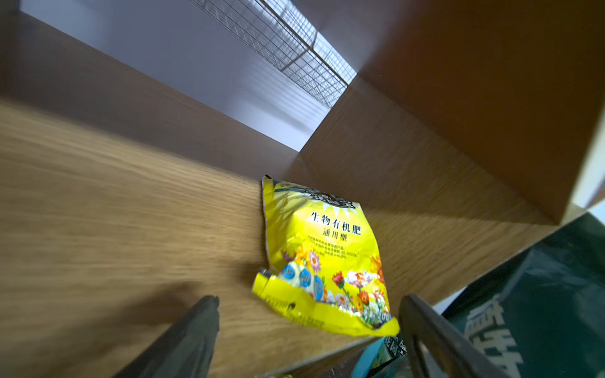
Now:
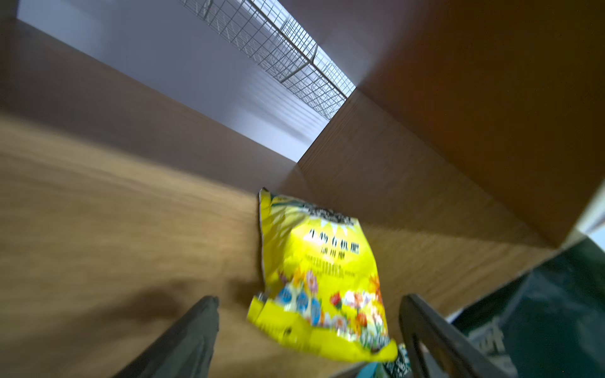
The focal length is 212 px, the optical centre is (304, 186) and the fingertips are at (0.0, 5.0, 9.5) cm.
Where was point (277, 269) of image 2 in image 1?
[281, 248]
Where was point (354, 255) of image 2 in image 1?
[356, 237]
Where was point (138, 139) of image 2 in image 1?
[142, 127]
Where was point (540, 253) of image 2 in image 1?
[541, 230]
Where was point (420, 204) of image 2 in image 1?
[422, 188]
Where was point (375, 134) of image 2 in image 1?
[376, 120]
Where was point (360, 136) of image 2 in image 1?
[362, 123]
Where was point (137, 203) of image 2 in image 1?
[144, 187]
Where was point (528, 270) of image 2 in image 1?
[529, 247]
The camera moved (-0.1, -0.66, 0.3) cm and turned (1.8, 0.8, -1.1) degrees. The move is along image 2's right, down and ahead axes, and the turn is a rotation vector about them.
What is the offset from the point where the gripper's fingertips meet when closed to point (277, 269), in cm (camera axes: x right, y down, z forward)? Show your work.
Same point in image 1: (281, 248)
Lens distortion: small, but non-square pixels can throw off triangulation
Estimated depth: about 12.3 cm
Right of the camera: about -1.5 cm
Down from the camera: about 4.5 cm
From the fingertips = (right, down, depth) - fingertips = (-1.5, 4.5, 12.3) - (0.0, 5.0, 9.5) = (-1.5, -0.5, 2.8) cm
Between the fingers? no
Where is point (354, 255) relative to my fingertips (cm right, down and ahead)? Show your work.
Same point in image 1: (356, 237)
Lens distortion: small
Corrected for the turn = (356, 237) rotated by (-1.8, -0.8, 1.1) degrees = (352, 245)
Disparity in y = 245 - 255 = -10 px
Pixels from centre = 245 - 186 = 59 px
Depth = (focal length * move down - pixels from centre * move ahead) / disparity = (212 * (-0.66) - 59 * 0.3) / (-10) = (-139.92 - 17.7) / (-10) = -157.62 / (-10) = 15.8 cm
Right of the camera: about 3.8 cm
Down from the camera: about 4.9 cm
From the fingertips = (right, down, depth) - fingertips = (3.8, 4.9, 15.8) - (0.0, 5.0, 9.5) = (3.8, -0.1, 6.3) cm
Between the fingers? no
